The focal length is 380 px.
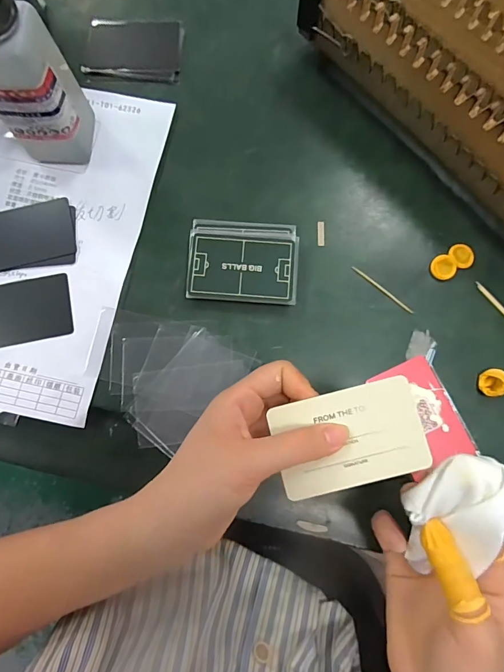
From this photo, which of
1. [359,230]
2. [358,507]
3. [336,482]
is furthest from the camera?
[359,230]

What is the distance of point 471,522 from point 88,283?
317 mm

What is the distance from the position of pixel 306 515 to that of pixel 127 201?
0.30 m

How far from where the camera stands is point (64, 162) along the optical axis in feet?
1.10

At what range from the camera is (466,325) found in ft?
1.03

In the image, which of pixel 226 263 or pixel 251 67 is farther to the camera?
pixel 251 67

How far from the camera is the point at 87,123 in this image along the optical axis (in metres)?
0.33

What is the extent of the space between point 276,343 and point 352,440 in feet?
0.36

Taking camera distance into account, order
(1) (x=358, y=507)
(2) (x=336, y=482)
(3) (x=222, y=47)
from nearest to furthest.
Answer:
(2) (x=336, y=482)
(1) (x=358, y=507)
(3) (x=222, y=47)

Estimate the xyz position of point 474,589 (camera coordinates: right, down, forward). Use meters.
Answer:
(0.122, 0.139, 0.207)

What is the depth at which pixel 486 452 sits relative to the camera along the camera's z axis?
29.3 cm

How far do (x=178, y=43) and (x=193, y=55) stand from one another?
2.0 cm

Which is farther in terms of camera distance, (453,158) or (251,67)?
(251,67)

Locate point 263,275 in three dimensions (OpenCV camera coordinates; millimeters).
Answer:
(9, -50, 308)

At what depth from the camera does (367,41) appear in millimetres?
300

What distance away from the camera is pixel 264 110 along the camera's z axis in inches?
13.76

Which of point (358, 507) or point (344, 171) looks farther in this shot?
point (344, 171)

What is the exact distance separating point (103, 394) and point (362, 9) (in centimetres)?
35.4

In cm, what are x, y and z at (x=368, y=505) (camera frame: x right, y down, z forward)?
(9.0, 13.1, 29.1)

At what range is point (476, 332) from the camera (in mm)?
313

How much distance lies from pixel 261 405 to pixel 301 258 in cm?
14.6

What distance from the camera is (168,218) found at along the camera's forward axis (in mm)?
326

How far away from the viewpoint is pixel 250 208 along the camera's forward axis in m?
0.33
